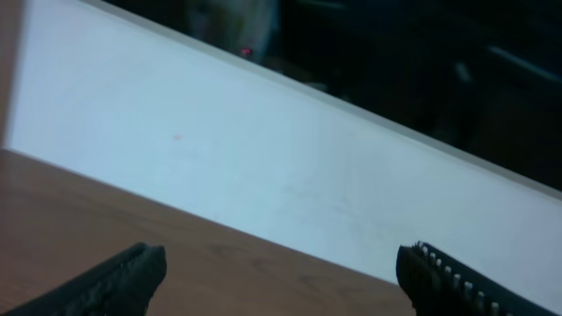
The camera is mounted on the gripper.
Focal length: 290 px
For this image, is pixel x=353, y=281 less than 200 cm away from the camera?
[A] No
[B] Yes
[B]
Let me know the depth of pixel x=189, y=247.
[A] 34.3 cm
[B] 56.6 cm
[B]
What's the depth to pixel x=97, y=136?
[A] 221.8 cm
[B] 63.3 cm
[C] 146.0 cm
[D] 96.1 cm
[B]
Distance from camera to pixel x=214, y=256: does it exceed 30 cm?
[A] Yes
[B] No
[A]
